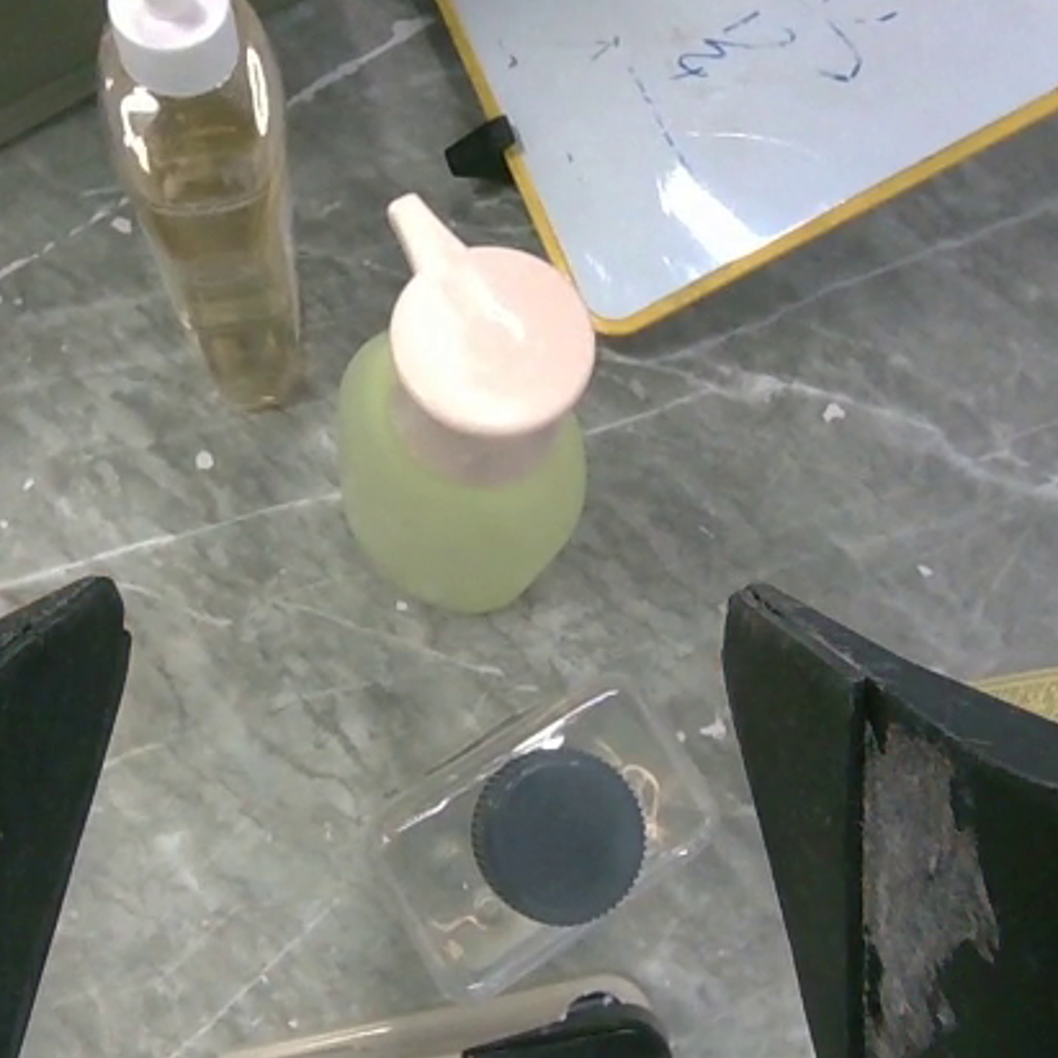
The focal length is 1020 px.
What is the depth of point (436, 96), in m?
0.47
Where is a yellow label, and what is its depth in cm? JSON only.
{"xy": [1056, 693], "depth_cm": 30.1}
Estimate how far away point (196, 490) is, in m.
0.40
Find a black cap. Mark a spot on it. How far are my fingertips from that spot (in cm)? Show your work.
Where the fingertips would meet: pixel (441, 593), depth ≈ 14.9 cm
Black cap: pixel (559, 840), depth ≈ 20.7 cm
Ahead = object depth − fingertip depth = 20.7 − 14.9 = 5.8 cm
Right of the fingertips ≈ 2.3 cm
Down from the fingertips ≈ 5.7 cm
Total distance = √(ahead² + right² + down²) = √(5.8² + 2.3² + 5.7²) = 8.5 cm
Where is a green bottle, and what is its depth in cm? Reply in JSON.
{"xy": [462, 449], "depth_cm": 24.3}
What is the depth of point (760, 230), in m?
0.38
